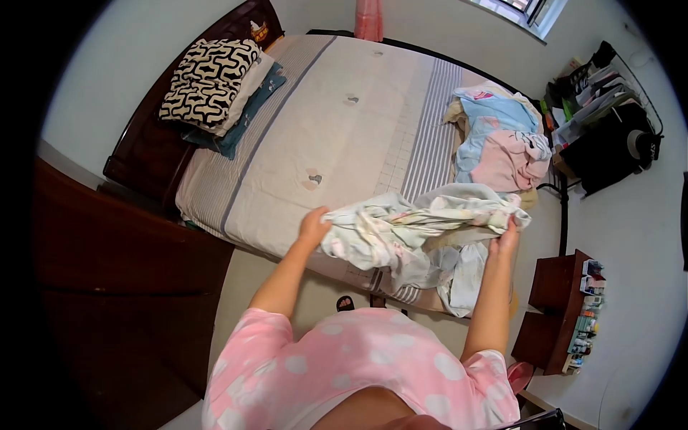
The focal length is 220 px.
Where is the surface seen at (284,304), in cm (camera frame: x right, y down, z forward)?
(-16.5, 17.3, 41.7)

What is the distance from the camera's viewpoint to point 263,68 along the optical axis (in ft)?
3.252

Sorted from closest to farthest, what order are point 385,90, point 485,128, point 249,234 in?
point 485,128, point 249,234, point 385,90

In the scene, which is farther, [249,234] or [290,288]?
[249,234]

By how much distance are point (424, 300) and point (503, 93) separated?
1261mm

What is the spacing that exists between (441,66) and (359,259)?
65.65 inches

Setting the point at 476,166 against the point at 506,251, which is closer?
the point at 506,251

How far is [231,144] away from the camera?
113.5 centimetres

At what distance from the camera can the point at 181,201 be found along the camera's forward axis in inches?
43.23

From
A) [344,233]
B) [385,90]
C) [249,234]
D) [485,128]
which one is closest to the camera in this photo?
[344,233]

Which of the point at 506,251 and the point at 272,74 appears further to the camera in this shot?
the point at 272,74

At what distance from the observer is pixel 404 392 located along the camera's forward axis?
21.1 centimetres

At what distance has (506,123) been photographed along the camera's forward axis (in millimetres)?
869

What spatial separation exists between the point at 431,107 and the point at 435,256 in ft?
3.230

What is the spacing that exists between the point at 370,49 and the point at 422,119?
79.4 centimetres

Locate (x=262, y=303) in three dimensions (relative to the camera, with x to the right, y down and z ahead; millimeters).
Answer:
(-203, 162, 385)

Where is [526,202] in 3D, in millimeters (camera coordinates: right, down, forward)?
(1064, -128, 1148)

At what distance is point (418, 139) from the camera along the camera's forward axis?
118.9 centimetres

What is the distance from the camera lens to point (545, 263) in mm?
1345

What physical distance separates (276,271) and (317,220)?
0.179 m

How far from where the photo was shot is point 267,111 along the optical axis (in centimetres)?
120.7

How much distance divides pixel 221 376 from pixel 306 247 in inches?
14.90

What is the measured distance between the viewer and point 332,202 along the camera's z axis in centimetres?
109.2
